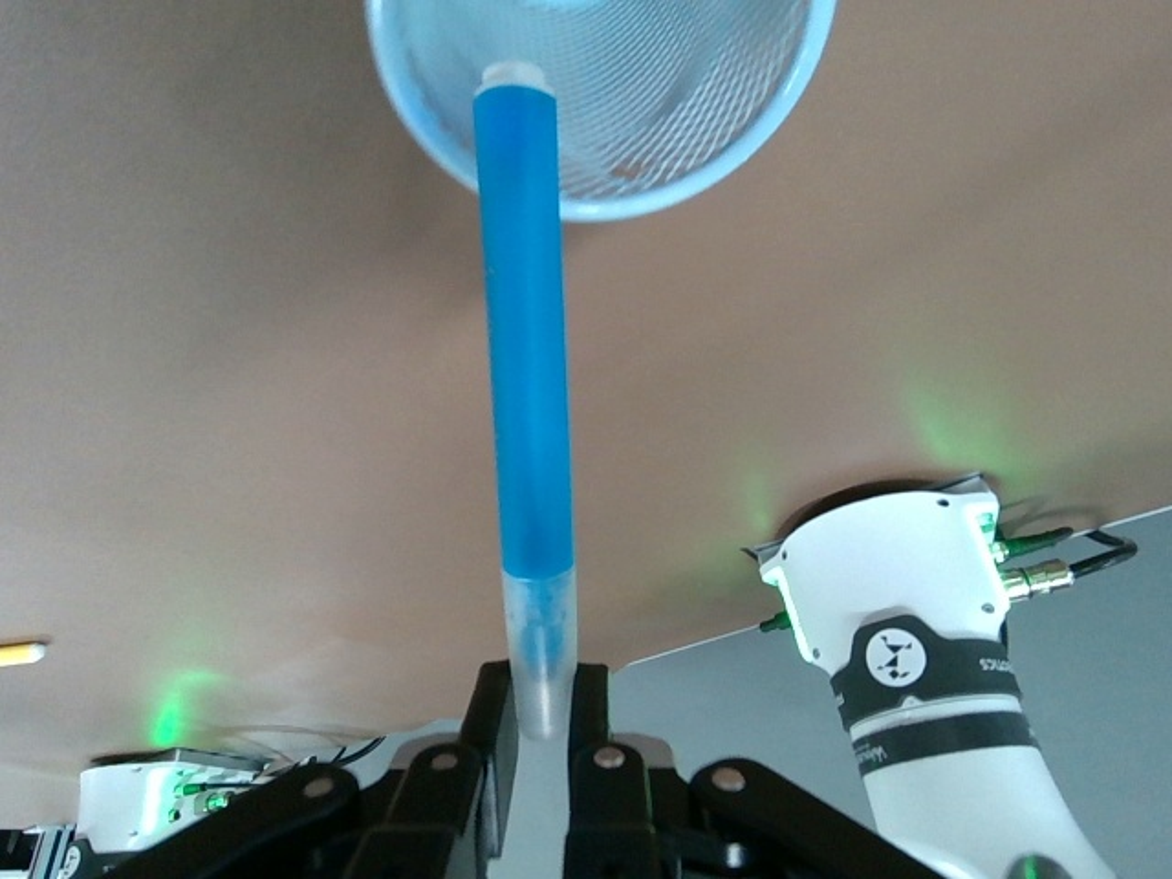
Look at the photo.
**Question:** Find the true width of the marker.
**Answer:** 14 mm

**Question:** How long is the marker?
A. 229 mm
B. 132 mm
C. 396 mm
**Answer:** B

